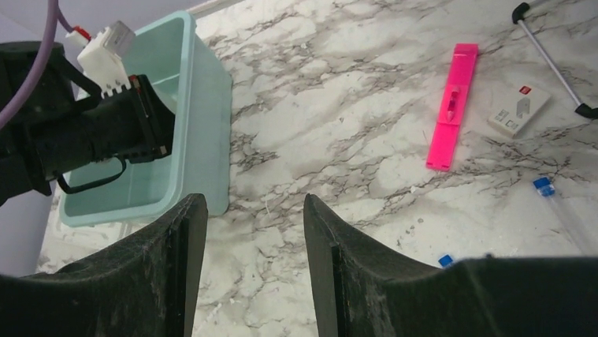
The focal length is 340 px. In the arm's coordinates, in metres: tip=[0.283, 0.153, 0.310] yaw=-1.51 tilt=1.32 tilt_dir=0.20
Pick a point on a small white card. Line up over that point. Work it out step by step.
Small white card: at (518, 114)
Going straight down, the gripper lands at: (386, 265)
Gap right in the image ≈ 0.161 m
Gap up in the image ≈ 0.141 m
Image right, in the arm's axes = (cos(yaw), sin(yaw)) = (cos(-1.51), sin(-1.51)) = (0.061, -0.998)
Image up, in the arm's axes = (-sin(yaw), cos(yaw)) = (0.998, 0.061)
Move = gap right × image right + gap up × image up = 0.161 × (0.061, -0.998) + 0.141 × (0.998, 0.061) = (0.151, -0.152) m
New position = tip + move = (0.283, 0.153) + (0.151, -0.152) = (0.434, 0.001) m
Distance to move = √(0.151² + (-0.152)²) = 0.214 m
Lined up before moving (within 0.02 m)? 0.214 ≥ 0.02, so no
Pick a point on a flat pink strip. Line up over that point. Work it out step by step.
Flat pink strip: at (450, 109)
Going straight down, the gripper lands at: (386, 265)
Gap right in the image ≈ 0.100 m
Gap up in the image ≈ 0.165 m
Image right, in the arm's axes = (cos(yaw), sin(yaw)) = (cos(-1.51), sin(-1.51)) = (0.061, -0.998)
Image up, in the arm's axes = (-sin(yaw), cos(yaw)) = (0.998, 0.061)
Move = gap right × image right + gap up × image up = 0.100 × (0.061, -0.998) + 0.165 × (0.998, 0.061) = (0.171, -0.090) m
New position = tip + move = (0.283, 0.153) + (0.171, -0.090) = (0.454, 0.063) m
Distance to move = √(0.171² + (-0.090)²) = 0.193 m
Lined up before moving (within 0.02 m)? 0.193 ≥ 0.02, so no
